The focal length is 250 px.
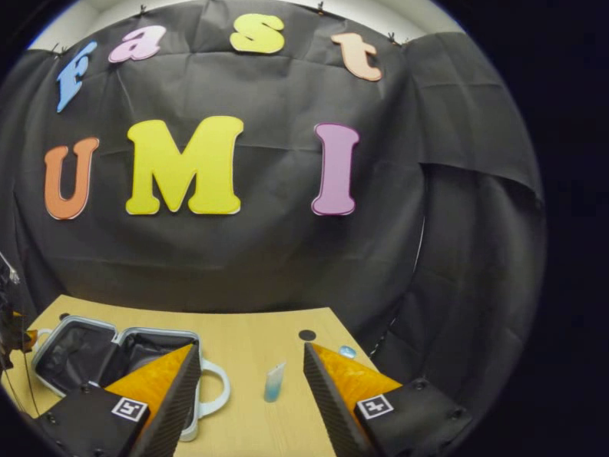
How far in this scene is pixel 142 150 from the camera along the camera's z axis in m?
0.62

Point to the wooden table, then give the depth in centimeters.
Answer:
(252, 435), 32.3 centimeters

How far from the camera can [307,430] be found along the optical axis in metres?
0.35

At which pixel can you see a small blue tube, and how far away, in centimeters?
(273, 382), 39.8 centimeters

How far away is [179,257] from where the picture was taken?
2.313 feet

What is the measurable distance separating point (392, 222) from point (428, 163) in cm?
34.5

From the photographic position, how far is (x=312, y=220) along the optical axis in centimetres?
79.7

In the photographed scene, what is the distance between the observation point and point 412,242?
955 millimetres

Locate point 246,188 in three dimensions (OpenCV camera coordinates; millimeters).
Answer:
(-168, -138, 727)

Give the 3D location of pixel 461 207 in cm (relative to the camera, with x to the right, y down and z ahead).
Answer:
(59.8, -10.7, 81.5)

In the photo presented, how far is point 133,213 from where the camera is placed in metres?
0.64

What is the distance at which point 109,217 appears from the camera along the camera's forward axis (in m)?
0.63

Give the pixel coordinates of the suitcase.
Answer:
(114, 359)

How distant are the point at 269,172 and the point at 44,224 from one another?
0.88m

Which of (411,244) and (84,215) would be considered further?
(411,244)

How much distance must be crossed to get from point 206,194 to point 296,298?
0.49 meters

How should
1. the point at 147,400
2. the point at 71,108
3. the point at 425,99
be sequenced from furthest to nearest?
the point at 425,99 > the point at 71,108 > the point at 147,400

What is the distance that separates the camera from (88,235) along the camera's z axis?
0.62 meters

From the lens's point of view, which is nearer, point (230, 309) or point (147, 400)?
point (147, 400)

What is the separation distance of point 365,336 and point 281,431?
0.71 meters
